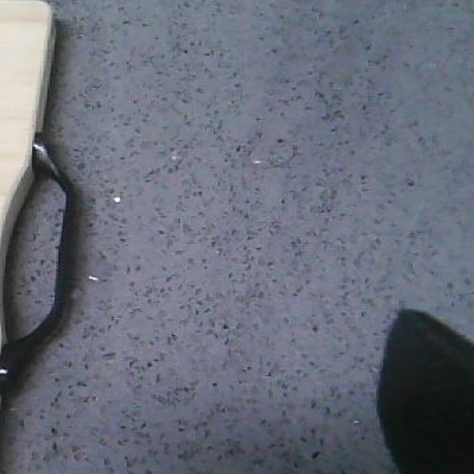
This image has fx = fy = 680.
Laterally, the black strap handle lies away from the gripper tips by five centimetres left.
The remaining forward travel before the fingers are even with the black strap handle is twelve centimetres.
